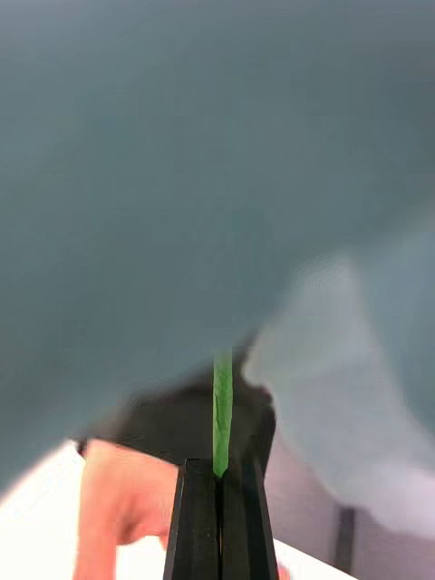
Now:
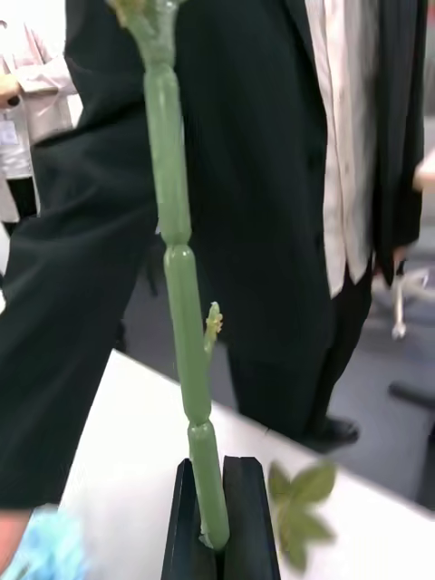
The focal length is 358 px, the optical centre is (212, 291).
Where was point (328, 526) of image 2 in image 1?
out of view
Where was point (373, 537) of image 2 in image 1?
out of view
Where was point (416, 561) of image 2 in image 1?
out of view
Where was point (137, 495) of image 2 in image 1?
out of view
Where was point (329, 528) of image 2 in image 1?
out of view
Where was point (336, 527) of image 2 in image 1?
out of view
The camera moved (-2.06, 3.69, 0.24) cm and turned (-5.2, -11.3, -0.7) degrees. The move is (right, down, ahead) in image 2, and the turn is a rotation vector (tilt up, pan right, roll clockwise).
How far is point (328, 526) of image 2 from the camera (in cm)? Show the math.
Same point in image 1: out of view, so can't triangulate
Depth ≈ 40.2 cm
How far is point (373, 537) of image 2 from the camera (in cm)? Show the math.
Same point in image 1: out of view, so can't triangulate
Depth ≈ 39.0 cm
